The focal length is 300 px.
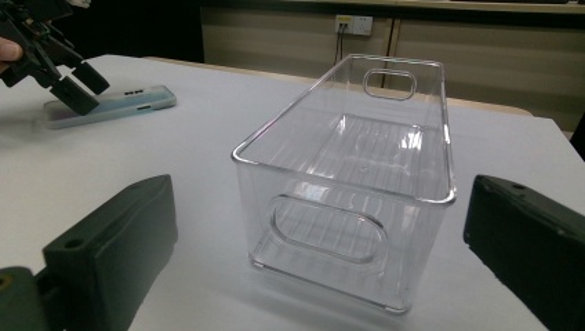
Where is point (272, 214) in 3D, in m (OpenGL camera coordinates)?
(-0.010, -0.024, -0.148)

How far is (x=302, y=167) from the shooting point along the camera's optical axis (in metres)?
0.252

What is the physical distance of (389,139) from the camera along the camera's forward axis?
31.4 centimetres

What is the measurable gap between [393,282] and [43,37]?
16.83 inches

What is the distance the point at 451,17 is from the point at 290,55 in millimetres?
752

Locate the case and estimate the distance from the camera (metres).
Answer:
(111, 105), 0.373 metres

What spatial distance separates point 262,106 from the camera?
395 millimetres

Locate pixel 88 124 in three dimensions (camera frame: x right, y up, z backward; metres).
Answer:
(-0.234, 0.047, -0.344)

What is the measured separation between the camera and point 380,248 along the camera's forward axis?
0.133m

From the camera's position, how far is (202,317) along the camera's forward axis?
15.2 cm

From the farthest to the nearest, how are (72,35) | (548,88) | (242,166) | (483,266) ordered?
(548,88) > (72,35) > (483,266) > (242,166)

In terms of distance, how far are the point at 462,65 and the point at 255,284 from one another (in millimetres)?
1504

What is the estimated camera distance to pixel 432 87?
1.032ft

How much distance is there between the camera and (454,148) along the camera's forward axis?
1.009 feet

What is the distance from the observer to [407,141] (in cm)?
31.0

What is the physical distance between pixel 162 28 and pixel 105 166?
3.669 ft

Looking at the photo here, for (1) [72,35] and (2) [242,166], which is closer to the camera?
(2) [242,166]

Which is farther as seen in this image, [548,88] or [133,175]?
[548,88]
